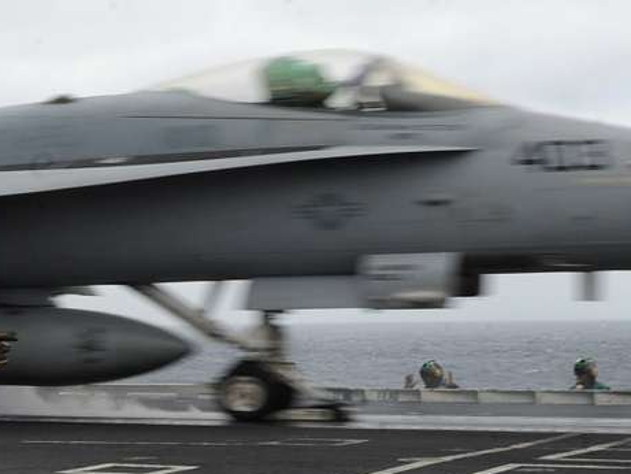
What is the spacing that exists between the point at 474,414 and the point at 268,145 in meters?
5.50

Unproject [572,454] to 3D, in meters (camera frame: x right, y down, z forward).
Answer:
(2.08, 1.80, 12.98)

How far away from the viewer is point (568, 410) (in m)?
20.2

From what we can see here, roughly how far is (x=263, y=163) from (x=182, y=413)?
453 centimetres

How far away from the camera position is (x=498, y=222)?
15000 mm

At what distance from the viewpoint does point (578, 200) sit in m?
14.7

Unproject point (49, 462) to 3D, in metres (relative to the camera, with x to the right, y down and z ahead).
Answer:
(-2.14, 1.83, 12.01)

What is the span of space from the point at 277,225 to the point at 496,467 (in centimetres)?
473

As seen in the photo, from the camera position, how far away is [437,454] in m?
12.8

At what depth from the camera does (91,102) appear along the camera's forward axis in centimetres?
1689

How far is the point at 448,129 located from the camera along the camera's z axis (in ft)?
50.5

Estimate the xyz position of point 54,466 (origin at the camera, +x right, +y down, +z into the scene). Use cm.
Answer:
(-204, 181, 1166)

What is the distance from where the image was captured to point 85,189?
16296mm

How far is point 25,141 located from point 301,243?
3.53 metres

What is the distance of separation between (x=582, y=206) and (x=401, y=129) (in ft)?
6.46

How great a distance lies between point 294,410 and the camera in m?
17.0

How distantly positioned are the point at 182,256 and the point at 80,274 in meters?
1.37

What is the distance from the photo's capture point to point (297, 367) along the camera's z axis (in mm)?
16859
